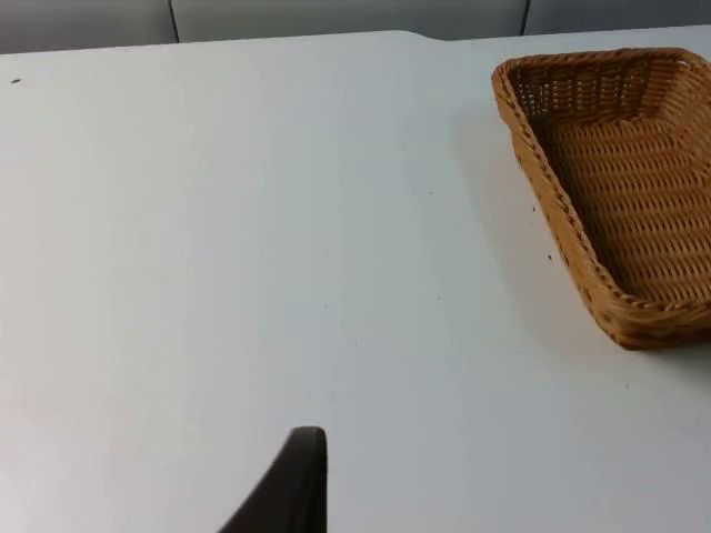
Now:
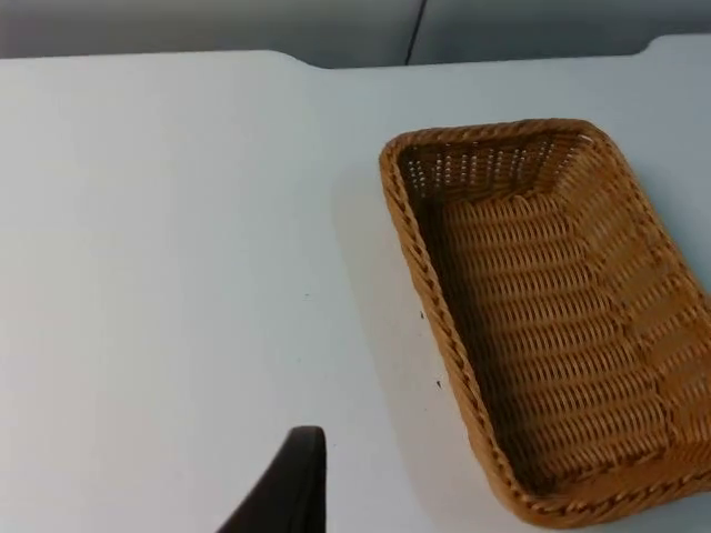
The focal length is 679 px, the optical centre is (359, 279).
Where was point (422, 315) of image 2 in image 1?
[534, 208]
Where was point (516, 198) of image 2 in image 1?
[621, 122]
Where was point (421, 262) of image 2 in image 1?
[530, 143]
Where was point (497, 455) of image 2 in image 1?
[599, 269]
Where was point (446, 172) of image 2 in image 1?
[553, 97]
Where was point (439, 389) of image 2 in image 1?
[550, 261]
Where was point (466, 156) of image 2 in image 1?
[571, 81]
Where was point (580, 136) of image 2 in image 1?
[677, 61]
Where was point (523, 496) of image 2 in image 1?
[623, 295]
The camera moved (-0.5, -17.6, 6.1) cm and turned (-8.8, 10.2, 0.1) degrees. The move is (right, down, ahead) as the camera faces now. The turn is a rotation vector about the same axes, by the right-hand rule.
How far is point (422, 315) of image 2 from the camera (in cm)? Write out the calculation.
Same point in image 1: (534, 208)
Lens distortion: small
Without the rotation = (534, 208) rotated by (8.8, -10.2, -0.1) degrees = (412, 103)
Parallax in y = 103 - 315 = -212 px
Pixels from centre = 103 - 279 = -176 px
Depth = (focal length * move down - pixels from centre * move ahead) / parallax = (679 * (-17.6) - (-176) * 6.1) / (-212) = (-11950.4 - (-1073.6)) / (-212) = -10876.8 / (-212) = 51.3 cm
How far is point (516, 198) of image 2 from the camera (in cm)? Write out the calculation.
Same point in image 1: (621, 122)
Lens distortion: small
Without the rotation = (621, 122) rotated by (8.8, -10.2, -0.1) degrees = (498, 18)
Parallax in y = 18 - 198 = -180 px
Pixels from centre = 18 - 279 = -261 px
Depth = (focal length * move down - pixels from centre * move ahead) / parallax = (679 * (-17.6) - (-261) * 6.1) / (-180) = (-11950.4 - (-1592.1)) / (-180) = -10358.3 / (-180) = 57.5 cm
